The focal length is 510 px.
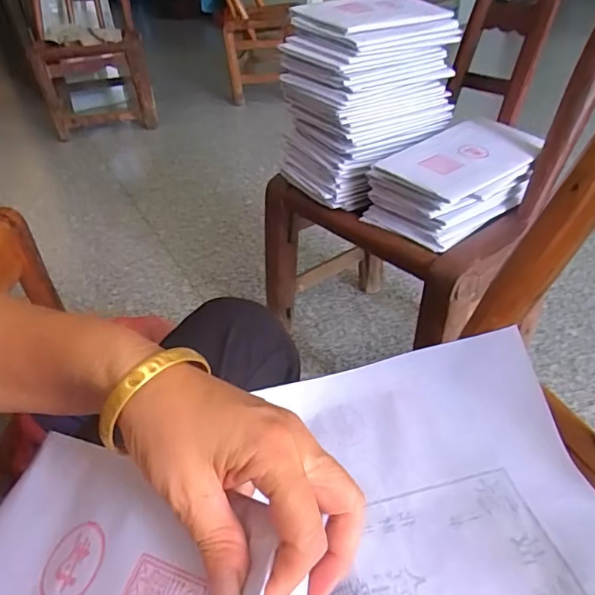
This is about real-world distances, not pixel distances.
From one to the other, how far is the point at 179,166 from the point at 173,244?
0.42 meters

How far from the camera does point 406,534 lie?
1.232ft

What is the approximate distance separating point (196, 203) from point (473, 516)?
1.21 metres

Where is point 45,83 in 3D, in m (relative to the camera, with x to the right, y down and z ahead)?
(-0.907, -0.770, 1.809)

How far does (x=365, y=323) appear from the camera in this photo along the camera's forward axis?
1.01 meters

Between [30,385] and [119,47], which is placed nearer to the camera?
[30,385]

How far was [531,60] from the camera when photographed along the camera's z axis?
28.84 inches

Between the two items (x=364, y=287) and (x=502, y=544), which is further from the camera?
(x=364, y=287)

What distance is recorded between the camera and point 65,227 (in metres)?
1.47

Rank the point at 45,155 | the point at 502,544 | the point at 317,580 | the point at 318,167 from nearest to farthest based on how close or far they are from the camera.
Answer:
1. the point at 317,580
2. the point at 502,544
3. the point at 318,167
4. the point at 45,155

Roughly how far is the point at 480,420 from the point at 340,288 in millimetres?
687

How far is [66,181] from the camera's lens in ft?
5.46

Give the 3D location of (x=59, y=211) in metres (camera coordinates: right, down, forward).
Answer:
(-0.717, -0.259, 1.512)

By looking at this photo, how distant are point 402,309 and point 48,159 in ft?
4.54

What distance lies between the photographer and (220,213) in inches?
55.82

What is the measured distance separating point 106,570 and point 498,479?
0.30 meters

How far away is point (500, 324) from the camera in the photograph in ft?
1.37

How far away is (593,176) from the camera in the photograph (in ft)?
1.20

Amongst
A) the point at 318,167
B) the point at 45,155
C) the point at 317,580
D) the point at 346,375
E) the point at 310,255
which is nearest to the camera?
the point at 317,580

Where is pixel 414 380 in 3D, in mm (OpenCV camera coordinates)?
(103, 73, 453)

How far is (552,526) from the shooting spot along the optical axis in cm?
38.1

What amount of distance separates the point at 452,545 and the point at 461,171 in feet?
1.46

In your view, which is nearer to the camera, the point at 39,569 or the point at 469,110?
the point at 39,569
